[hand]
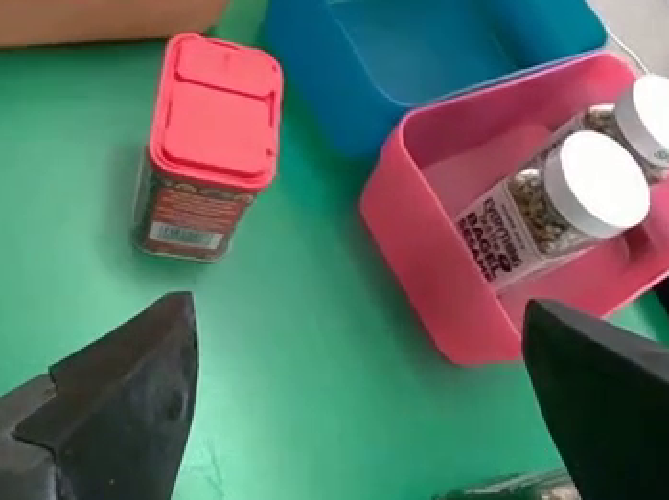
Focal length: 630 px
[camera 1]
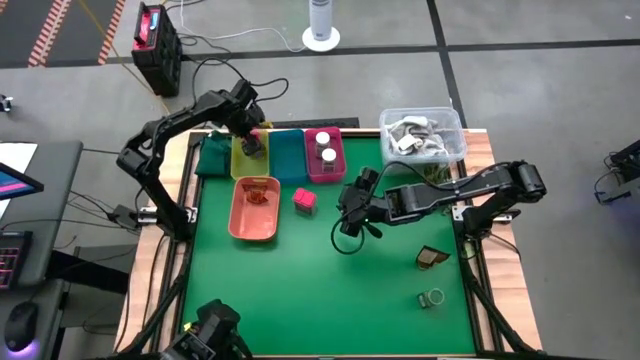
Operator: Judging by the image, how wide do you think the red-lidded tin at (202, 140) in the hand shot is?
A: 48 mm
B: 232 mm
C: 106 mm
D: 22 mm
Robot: A
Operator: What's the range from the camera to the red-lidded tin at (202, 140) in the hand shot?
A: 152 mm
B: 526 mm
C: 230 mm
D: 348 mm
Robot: C
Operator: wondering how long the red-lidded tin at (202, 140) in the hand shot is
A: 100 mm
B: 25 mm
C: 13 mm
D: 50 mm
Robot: A
